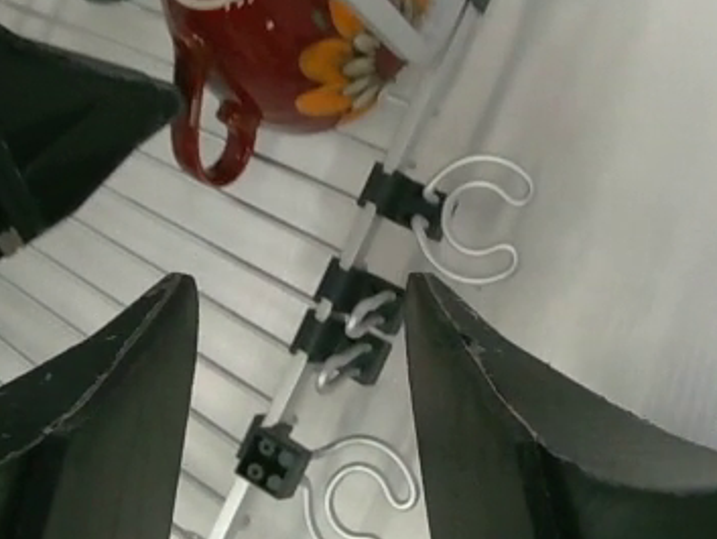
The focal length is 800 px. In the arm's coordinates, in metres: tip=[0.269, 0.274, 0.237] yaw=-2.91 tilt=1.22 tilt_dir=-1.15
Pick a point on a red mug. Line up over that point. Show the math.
Red mug: at (289, 60)
Spot straight below the gripper: (540, 366)
Gap right in the picture ~ -0.066 m
Gap up in the picture ~ 0.111 m
Picture right, in the arm's axes = (cos(yaw), sin(yaw)) = (cos(-2.91), sin(-2.91)) = (-0.973, -0.230)
Picture up, in the arm's axes = (-sin(yaw), cos(yaw)) = (0.230, -0.973)
Move = gap right * picture right + gap up * picture up = -0.066 * (-0.973, -0.230) + 0.111 * (0.230, -0.973) = (0.090, -0.093) m
Goal = tip + move = (0.269, 0.274) + (0.090, -0.093) = (0.359, 0.181) m
Distance to move = sqrt(0.090**2 + (-0.093)**2) = 0.129 m
Lined up to begin with (within 0.02 m)? 0.129 >= 0.02, so no
